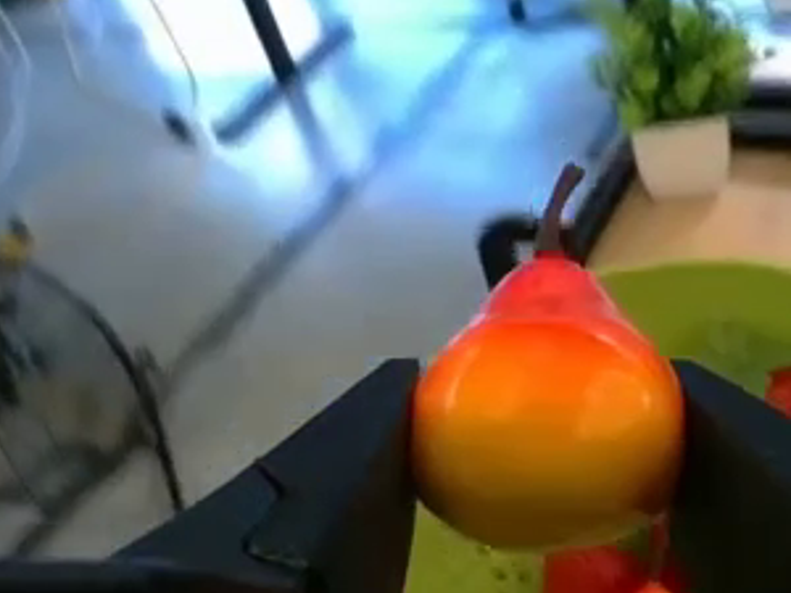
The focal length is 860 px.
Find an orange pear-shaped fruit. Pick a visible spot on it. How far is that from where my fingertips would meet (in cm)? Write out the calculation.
Where the fingertips would meet: pixel (534, 398), depth ≈ 11.0 cm
Orange pear-shaped fruit: pixel (549, 394), depth ≈ 8.5 cm
Forward = object depth − fingertip depth = 8.5 − 11.0 = -2.5 cm
Right of the fingertips ≈ -0.1 cm
Down from the fingertips ≈ -0.5 cm
Distance = √(forward² + right² + down²) = √((-2.5)² + (-0.1)² + (-0.5)²) = 2.6 cm
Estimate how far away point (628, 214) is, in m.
0.645
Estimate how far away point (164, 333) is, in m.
2.100
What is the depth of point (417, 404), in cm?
9.1
